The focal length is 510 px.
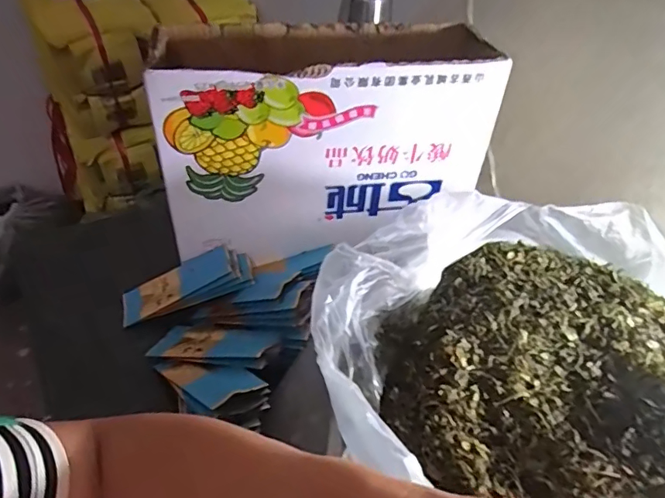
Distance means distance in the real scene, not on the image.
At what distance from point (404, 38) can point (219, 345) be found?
392mm

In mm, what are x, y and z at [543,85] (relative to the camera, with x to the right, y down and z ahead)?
(265, -205, 636)

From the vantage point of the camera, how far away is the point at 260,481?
239 mm

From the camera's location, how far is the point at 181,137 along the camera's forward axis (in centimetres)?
48.6

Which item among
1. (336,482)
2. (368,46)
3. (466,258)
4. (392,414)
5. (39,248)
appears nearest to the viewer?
(336,482)

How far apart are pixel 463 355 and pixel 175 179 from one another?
13.23 inches

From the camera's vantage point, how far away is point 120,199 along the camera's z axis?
1.422 m

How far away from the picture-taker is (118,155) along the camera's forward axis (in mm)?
1340

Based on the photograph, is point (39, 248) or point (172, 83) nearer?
point (172, 83)

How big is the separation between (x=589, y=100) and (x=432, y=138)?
21.3cm

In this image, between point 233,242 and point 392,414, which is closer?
point 392,414

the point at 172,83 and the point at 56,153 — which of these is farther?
the point at 56,153

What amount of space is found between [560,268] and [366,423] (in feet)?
0.816

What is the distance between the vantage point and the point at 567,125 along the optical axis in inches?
24.52

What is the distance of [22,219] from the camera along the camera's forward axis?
1.601 metres

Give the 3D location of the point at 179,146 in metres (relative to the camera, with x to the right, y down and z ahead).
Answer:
(-0.150, -0.101, 0.496)

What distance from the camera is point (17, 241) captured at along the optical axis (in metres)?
1.470

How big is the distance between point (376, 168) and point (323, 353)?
264 millimetres

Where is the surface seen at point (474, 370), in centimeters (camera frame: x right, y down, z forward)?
(9.6, 8.2, 34.3)

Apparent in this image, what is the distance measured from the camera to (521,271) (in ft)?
1.437

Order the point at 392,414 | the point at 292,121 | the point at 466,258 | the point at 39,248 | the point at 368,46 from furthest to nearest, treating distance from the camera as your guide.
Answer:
the point at 39,248 > the point at 368,46 > the point at 292,121 > the point at 466,258 > the point at 392,414

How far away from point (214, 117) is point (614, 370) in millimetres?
392

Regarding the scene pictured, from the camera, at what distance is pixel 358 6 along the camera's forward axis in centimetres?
58.1
